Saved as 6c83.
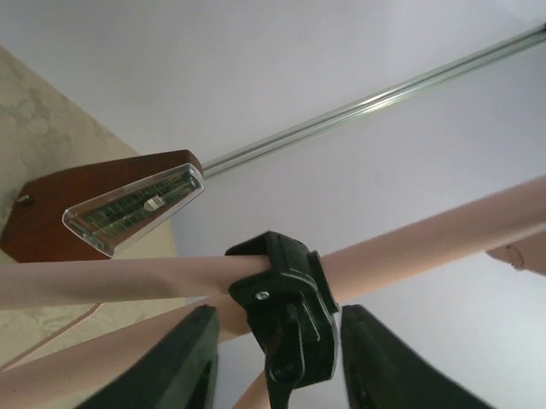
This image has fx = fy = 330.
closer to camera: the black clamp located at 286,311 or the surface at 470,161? The black clamp located at 286,311
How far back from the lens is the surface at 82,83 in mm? About 519 millimetres
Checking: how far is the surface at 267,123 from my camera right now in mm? About 755 millimetres
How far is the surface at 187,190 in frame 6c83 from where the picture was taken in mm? About 361 millimetres
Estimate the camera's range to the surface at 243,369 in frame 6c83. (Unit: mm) About 658 millimetres
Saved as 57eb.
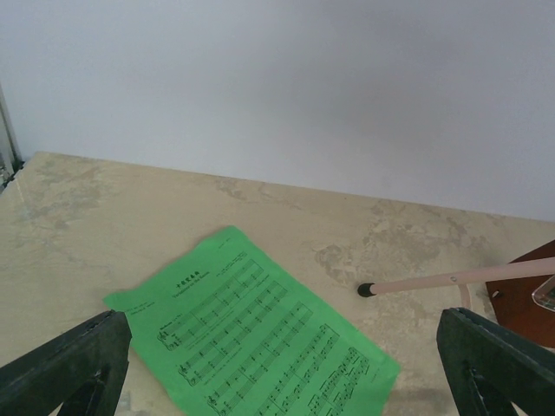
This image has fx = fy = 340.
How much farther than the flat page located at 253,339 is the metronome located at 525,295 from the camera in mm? About 91 millimetres
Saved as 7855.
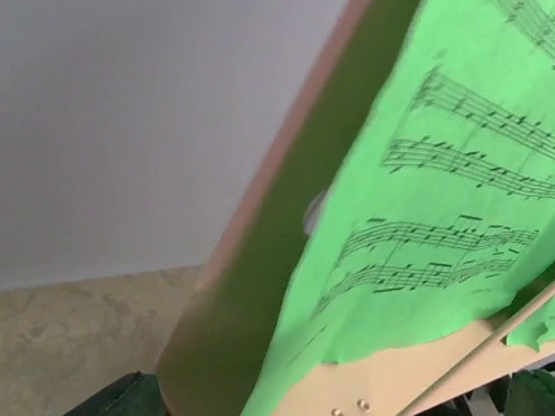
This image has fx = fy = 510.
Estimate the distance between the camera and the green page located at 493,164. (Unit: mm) About 164 millimetres
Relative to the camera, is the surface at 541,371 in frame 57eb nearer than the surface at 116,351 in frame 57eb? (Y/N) Y
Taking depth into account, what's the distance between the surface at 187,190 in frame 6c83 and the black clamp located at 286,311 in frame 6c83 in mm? About 272 millimetres
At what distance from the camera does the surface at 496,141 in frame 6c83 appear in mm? About 701 millimetres
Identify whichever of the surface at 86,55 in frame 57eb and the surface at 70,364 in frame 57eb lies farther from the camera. The surface at 86,55 in frame 57eb
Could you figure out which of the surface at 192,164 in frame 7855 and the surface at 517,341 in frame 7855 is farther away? The surface at 192,164 in frame 7855
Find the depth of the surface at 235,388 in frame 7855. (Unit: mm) About 139 millimetres
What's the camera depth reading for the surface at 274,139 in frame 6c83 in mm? About 800 millimetres
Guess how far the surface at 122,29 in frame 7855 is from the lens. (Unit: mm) About 556 millimetres
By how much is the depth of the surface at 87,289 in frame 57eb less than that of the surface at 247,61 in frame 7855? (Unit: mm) 306 millimetres
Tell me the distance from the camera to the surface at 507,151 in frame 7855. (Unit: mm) About 164 millimetres
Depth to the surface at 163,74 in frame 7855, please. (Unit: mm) About 627 millimetres
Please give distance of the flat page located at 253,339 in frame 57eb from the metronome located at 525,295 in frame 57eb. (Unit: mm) About 396 millimetres
